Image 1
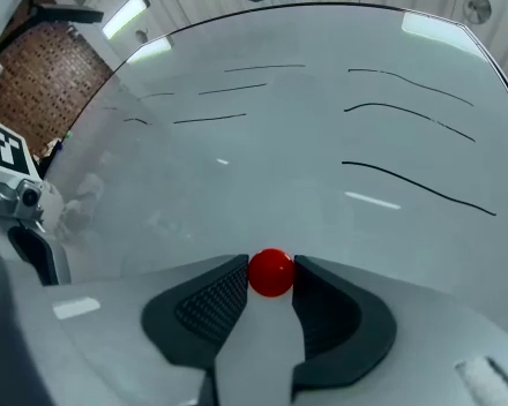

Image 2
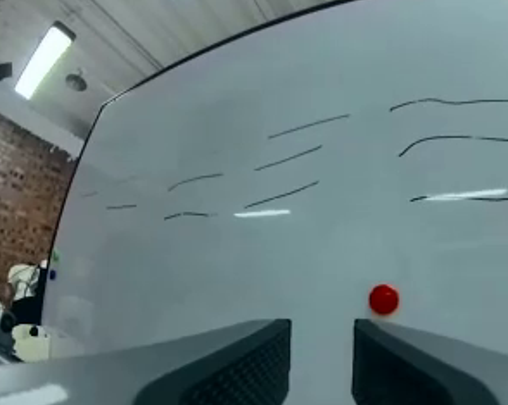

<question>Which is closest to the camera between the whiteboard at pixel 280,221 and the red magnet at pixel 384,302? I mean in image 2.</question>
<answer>The red magnet.</answer>
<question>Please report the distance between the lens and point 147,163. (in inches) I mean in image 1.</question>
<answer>8.0 inches.</answer>
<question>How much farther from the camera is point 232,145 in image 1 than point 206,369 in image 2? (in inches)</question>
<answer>3.8 inches.</answer>
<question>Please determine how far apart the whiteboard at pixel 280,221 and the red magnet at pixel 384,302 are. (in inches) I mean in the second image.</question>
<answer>5.7 inches.</answer>
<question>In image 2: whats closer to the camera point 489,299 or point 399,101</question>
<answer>Point 489,299.</answer>
